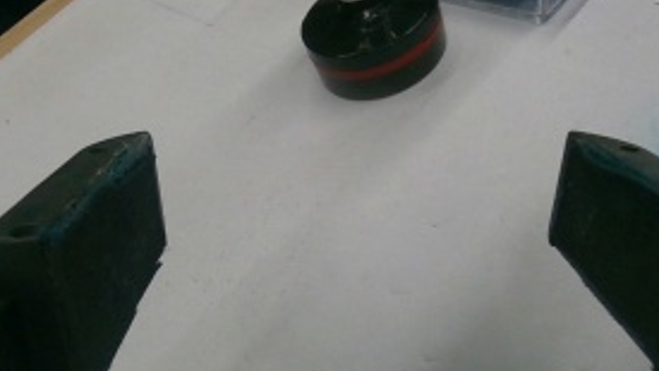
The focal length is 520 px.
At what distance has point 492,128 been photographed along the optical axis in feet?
0.551

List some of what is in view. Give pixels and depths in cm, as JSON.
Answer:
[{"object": "stamp", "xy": [375, 22], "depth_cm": 18.3}]

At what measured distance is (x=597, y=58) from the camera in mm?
170

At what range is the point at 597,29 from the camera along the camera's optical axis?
0.177m

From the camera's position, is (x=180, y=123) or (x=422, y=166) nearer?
(x=422, y=166)

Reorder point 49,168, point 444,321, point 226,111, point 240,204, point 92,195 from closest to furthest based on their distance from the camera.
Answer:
point 92,195
point 444,321
point 240,204
point 226,111
point 49,168

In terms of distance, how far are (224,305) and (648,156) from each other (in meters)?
0.123

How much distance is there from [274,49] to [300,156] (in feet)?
0.238

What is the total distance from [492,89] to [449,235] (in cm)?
5.9

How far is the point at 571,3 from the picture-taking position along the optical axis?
18.8cm

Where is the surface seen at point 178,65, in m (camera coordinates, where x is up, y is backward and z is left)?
(0.060, -0.261, 0.076)

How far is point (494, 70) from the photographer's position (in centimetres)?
18.3

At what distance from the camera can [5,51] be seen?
35.4cm

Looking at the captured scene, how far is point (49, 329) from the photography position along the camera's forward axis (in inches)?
2.74

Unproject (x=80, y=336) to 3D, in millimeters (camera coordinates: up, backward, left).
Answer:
(-21, -72, 35)

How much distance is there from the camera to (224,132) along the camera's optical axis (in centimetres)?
21.5

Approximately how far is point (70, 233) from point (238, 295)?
9.6 cm

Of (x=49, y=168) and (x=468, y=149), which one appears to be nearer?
(x=468, y=149)
